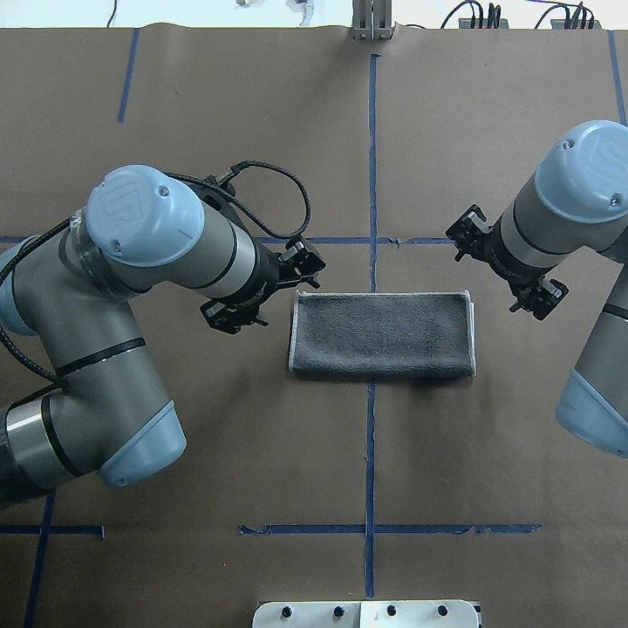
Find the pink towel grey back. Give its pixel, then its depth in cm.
(352, 335), 83.5 cm
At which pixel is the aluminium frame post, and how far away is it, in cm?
(372, 19), 99.2 cm
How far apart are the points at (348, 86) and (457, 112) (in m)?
0.183
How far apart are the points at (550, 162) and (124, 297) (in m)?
0.371
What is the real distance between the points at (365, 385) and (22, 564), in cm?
46.8
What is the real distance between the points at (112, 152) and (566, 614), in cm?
90.6
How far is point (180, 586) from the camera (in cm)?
73.2
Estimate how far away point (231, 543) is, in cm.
75.2
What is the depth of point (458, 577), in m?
0.737
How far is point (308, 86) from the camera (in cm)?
99.1
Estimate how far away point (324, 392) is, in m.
0.818
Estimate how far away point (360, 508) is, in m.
0.763
